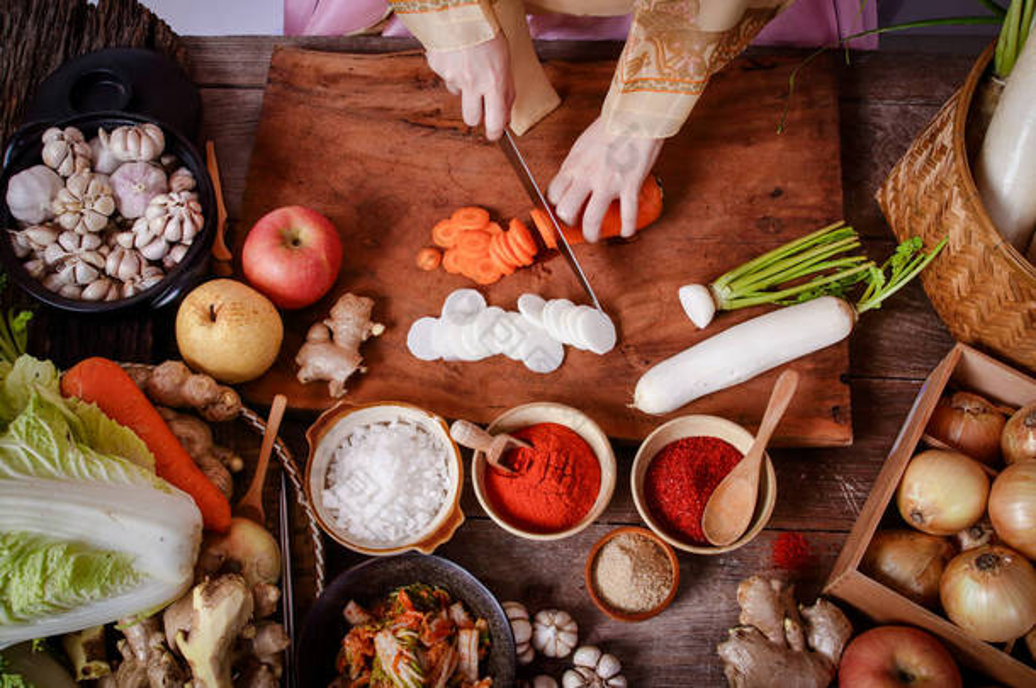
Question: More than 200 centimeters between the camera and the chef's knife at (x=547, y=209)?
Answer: nope

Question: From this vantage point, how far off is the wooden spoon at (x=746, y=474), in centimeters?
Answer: Roughly 86.1 centimeters.

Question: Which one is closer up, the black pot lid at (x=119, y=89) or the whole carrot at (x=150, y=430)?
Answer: the whole carrot

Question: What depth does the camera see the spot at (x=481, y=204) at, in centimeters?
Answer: The camera is 99.7 centimeters from the spot at (x=481, y=204).

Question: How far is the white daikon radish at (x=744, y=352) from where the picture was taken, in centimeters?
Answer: I'd estimate 91.6 centimeters.

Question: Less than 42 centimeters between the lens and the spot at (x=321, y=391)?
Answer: nope

